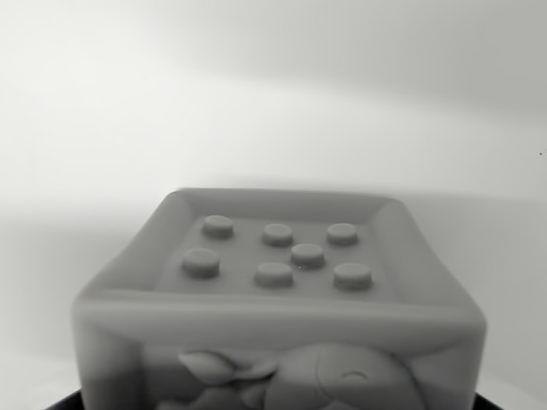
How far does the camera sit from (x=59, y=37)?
0.10m

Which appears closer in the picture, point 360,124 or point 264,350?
point 264,350

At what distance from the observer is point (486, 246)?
4.50 inches

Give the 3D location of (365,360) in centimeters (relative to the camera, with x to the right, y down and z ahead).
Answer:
(1.4, 2.3, 7.1)

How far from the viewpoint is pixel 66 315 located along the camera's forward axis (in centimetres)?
12.3

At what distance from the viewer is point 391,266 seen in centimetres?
8.8

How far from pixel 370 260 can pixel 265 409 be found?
0.110 feet

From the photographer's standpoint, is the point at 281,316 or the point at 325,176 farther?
the point at 325,176

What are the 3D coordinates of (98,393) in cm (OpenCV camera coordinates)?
(-2.8, 3.0, 7.7)

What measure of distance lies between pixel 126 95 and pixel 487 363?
4.36 inches

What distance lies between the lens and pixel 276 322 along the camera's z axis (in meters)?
0.07

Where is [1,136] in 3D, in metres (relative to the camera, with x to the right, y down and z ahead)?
(-0.061, -0.015, 0.111)

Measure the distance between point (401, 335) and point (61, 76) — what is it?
8.8 centimetres

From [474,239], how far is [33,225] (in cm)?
10.5

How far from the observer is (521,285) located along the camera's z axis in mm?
117

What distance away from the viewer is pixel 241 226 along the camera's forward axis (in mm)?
103

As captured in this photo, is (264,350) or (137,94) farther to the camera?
(137,94)

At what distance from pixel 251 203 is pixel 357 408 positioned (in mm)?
51

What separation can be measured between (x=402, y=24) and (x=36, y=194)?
0.299 feet

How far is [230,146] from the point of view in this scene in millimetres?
110

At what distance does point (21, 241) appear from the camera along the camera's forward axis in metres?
0.12
